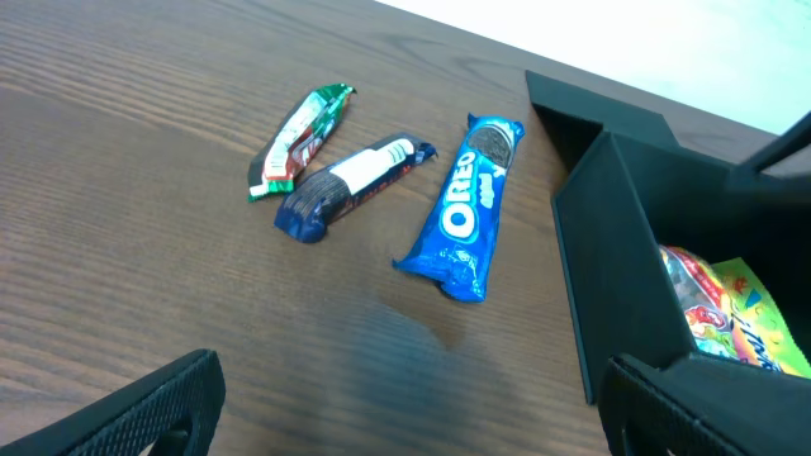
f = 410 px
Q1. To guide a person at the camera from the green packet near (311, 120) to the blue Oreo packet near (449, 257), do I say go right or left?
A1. right

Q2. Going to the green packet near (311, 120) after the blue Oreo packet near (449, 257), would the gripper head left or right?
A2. left

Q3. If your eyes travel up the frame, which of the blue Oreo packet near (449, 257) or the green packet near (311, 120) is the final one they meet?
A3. the green packet

